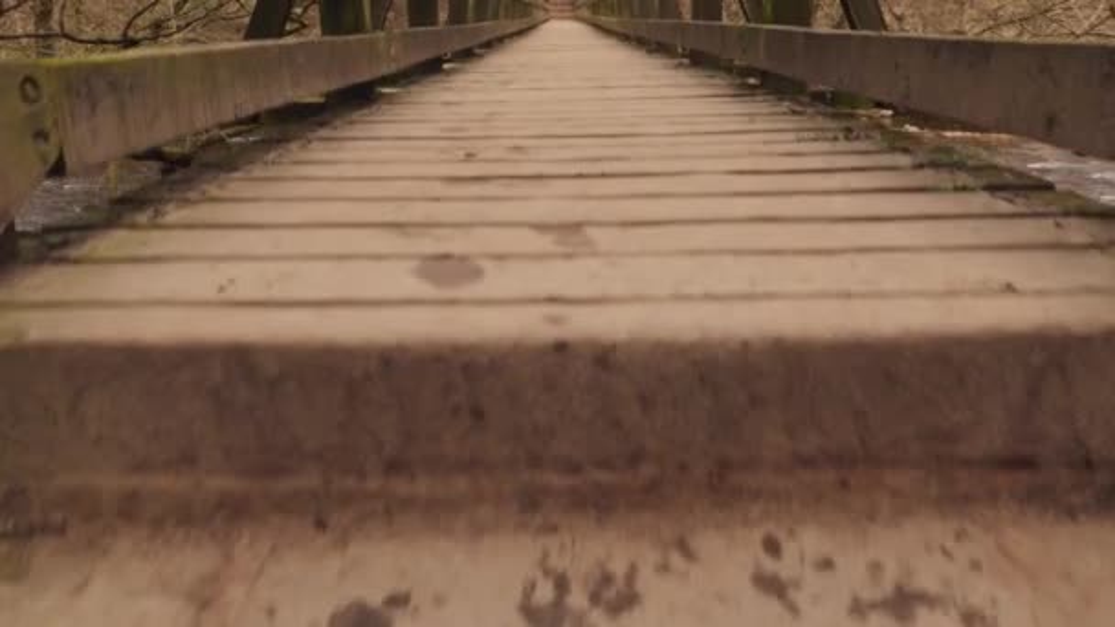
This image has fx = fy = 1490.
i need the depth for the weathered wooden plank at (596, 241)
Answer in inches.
83.7 in
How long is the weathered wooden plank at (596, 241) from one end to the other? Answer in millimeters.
1477 mm
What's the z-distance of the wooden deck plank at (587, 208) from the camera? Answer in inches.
92.1 in
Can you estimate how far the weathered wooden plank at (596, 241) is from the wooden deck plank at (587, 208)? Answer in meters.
0.221 m
